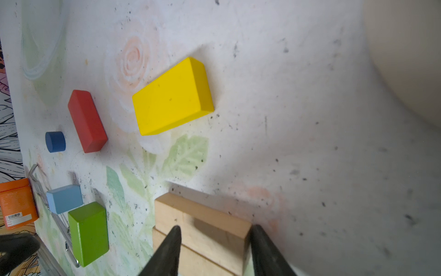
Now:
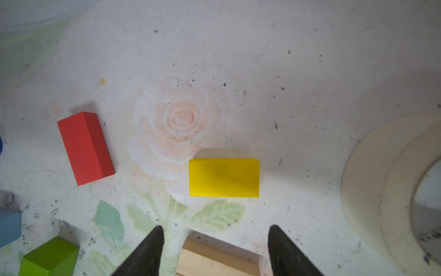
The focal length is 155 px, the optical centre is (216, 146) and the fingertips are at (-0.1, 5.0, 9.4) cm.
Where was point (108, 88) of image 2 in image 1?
[89, 65]
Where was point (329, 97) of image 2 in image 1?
out of view
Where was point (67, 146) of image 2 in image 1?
[75, 123]
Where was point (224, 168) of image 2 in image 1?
[159, 87]
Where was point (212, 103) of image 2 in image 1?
[149, 23]
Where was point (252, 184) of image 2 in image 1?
[190, 94]
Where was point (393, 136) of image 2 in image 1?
out of view
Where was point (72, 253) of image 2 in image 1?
[99, 213]
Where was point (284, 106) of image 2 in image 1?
out of view
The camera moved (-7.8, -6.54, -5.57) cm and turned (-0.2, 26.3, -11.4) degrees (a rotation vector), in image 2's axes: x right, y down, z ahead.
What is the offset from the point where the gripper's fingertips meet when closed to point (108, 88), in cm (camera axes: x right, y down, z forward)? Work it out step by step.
Same point in image 1: (89, 65)
Lens distortion: small
With the camera's turn undone = (89, 65) rotated by (0.2, -26.3, 11.4) degrees = (-78, -53)
Shift in x = -78 − 108 = -186 px
Pixels from centre = -78 − 216 = -294 px
Depth = (focal length × move right − pixels from centre × move ahead) / shift = (155 × (-7.8) − (-294) × (-5.57)) / (-186) = (-1209 − 1637.58) / (-186) = -2846.58 / (-186) = 15.3 cm
Right of the camera ≈ -10.7 cm
Down from the camera ≈ -5.4 cm
Offset = (right, down, depth) − fingertips = (-10.7, -5.4, 15.3) − (-0.1, 5.0, 9.4) = (-10.6, -10.4, 5.9) cm
Would the fingertips close on that exact spot? no
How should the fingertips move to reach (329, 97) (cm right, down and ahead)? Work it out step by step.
Same point in image 1: out of view, so can't triangulate
Depth ≈ 13.3 cm
Right of the camera ≈ 9.7 cm
Down from the camera ≈ -3.9 cm
Offset = (right, down, depth) − fingertips = (9.7, -3.9, 13.3) − (-0.1, 5.0, 9.4) = (9.8, -8.9, 3.9) cm
Would the fingertips close on that exact spot? no
